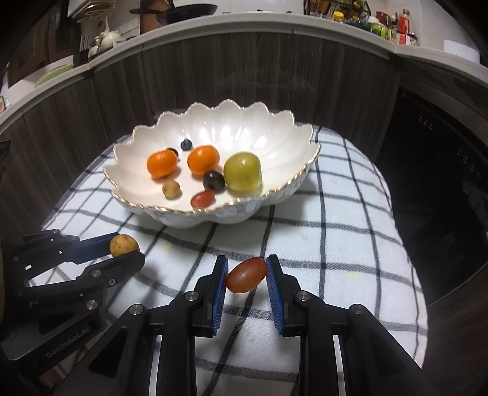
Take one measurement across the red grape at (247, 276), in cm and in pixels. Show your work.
Real size ≈ 1.8 cm
Edge pixels: (239, 263), (255, 288)
Size in pixels = √((255 - 239)² + (288 - 263)²) = 30 px
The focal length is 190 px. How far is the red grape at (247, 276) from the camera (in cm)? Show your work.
Depth = focal length · real size / size in pixels = 190 · 1.8 / 30 = 11.4 cm
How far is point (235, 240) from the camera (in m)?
0.193
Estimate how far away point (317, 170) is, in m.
0.275
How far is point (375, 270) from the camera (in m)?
0.151
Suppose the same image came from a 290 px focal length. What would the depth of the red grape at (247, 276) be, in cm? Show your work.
Depth = focal length · real size / size in pixels = 290 · 1.8 / 30 = 17.4 cm
